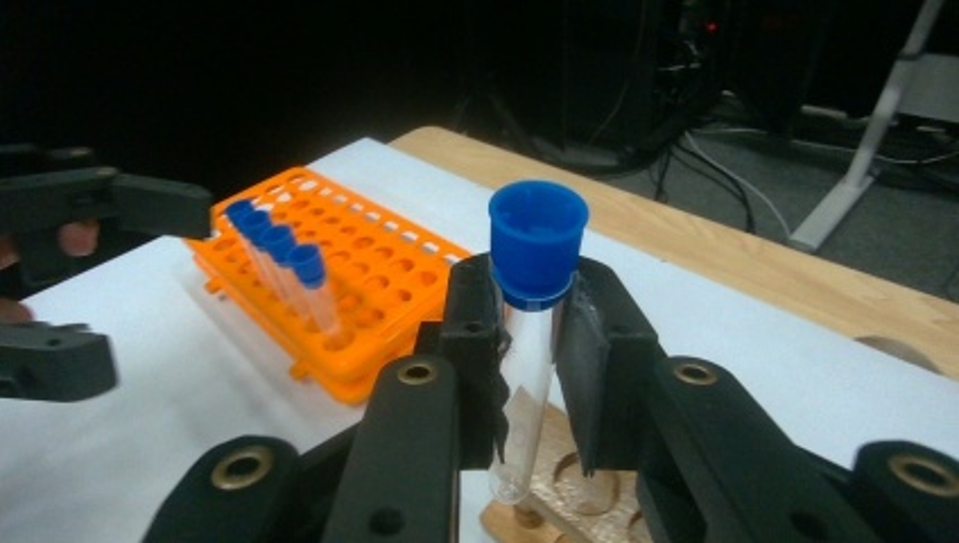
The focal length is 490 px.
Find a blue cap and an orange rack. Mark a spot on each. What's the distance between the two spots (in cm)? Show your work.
Blue cap: at (537, 209), depth ~ 7.4 cm
Orange rack: at (390, 259), depth ~ 34.1 cm
Gap across the image ~ 7.0 cm
Depth gap = 34.1 - 7.4 = 26.7 cm
Distance = sqrt(gap across the image**2 + depth gap**2) = sqrt(7.0**2 + 26.7**2) = 27.6 cm
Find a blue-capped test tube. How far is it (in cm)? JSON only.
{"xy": [317, 299], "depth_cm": 25.4}
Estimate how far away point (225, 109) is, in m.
1.026
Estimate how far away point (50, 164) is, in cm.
20.9
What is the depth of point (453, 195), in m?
0.484
